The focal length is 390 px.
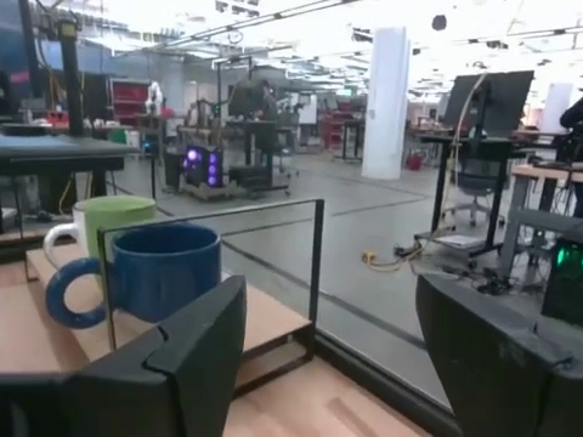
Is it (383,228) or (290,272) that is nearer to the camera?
(290,272)

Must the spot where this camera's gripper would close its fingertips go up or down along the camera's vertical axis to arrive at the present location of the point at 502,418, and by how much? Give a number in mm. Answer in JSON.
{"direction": "down", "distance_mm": 17}

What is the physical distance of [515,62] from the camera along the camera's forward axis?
4462 mm

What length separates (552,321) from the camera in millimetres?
2348

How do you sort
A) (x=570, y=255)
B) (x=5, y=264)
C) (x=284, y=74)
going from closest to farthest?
(x=5, y=264) → (x=570, y=255) → (x=284, y=74)

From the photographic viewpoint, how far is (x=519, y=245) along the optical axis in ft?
9.07

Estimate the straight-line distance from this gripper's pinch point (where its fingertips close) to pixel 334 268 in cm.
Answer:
291.9

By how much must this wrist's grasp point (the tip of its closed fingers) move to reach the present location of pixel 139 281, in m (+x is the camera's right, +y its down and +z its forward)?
(-0.150, 0.038, 0.250)

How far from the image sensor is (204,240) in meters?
0.43

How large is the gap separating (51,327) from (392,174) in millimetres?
5317

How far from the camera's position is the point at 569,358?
0.198ft

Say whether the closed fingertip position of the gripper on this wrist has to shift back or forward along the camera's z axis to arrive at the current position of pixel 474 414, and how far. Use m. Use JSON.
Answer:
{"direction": "back", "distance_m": 0.030}

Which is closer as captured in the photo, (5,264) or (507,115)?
(5,264)

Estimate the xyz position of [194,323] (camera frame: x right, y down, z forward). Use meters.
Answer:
(-0.019, 0.020, 0.076)

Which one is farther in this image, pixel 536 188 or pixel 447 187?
pixel 447 187

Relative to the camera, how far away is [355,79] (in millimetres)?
5594

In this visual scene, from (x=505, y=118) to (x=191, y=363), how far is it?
3272 millimetres

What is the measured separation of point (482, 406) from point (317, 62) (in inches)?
231.86

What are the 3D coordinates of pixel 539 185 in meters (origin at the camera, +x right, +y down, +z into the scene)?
(1.779, -0.239, 2.792)

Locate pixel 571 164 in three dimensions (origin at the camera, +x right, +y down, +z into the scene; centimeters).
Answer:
(183.5, -35.4, 255.0)

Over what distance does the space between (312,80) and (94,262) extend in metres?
5.68

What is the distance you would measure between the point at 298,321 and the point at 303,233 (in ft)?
11.08

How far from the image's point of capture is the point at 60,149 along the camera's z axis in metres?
1.02

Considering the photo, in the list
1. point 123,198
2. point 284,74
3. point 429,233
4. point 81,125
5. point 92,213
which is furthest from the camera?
point 284,74

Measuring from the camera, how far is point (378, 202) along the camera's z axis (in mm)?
4749

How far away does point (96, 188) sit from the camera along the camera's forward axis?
4.527 ft

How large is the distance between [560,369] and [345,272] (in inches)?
114.39
